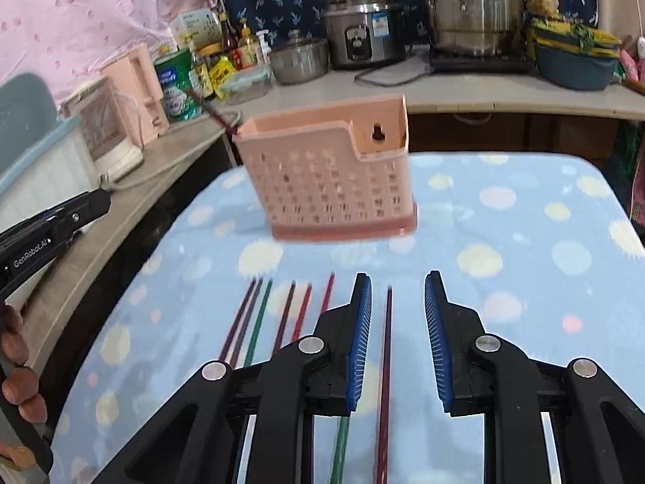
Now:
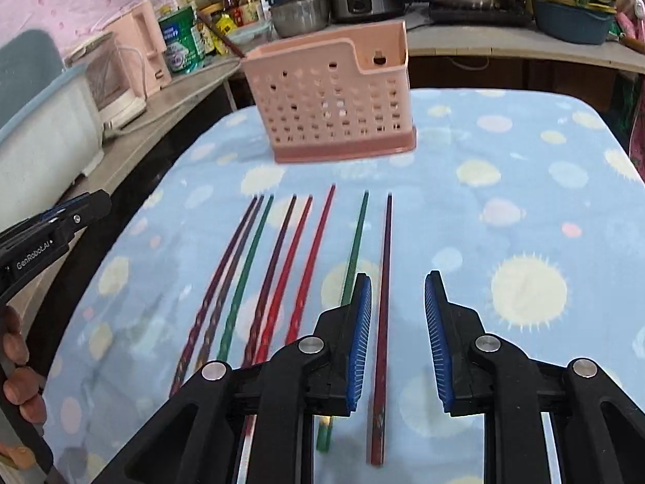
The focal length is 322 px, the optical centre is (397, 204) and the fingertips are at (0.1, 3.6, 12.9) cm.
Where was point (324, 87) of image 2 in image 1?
[320, 171]
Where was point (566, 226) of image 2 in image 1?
[567, 320]
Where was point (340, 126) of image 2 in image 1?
[338, 209]
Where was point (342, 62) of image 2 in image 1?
[339, 147]
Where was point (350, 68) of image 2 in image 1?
[347, 153]
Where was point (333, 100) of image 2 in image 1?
[331, 184]
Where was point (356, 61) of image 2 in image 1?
[353, 146]
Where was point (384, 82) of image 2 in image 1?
[383, 167]
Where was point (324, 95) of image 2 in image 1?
[320, 178]
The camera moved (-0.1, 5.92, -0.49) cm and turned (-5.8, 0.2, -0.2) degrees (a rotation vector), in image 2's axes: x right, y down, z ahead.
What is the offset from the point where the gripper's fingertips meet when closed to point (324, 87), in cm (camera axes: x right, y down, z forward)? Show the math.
Same point in image 1: (320, 171)
Lens distortion: too large to triangulate
Depth ≈ 32.2 cm
Right of the camera ≈ -7.9 cm
Down from the camera ≈ -12.6 cm
Offset = (right, down, depth) − fingertips = (-7.9, -12.6, 32.2) − (0.1, 3.6, 12.9) = (-8.0, -16.2, 19.3) cm
If I closed now, would that point be between the fingertips? no
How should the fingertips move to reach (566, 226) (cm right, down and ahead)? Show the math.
Same point in image 1: (567, 320)
Lens distortion: too large to triangulate
Depth ≈ 26.6 cm
Right of the camera ≈ 15.5 cm
Down from the camera ≈ 2.0 cm
Offset = (right, down, depth) − fingertips = (15.5, 2.0, 26.6) − (0.1, 3.6, 12.9) = (15.4, -1.6, 13.7) cm
If I closed now, would that point be between the fingertips? no
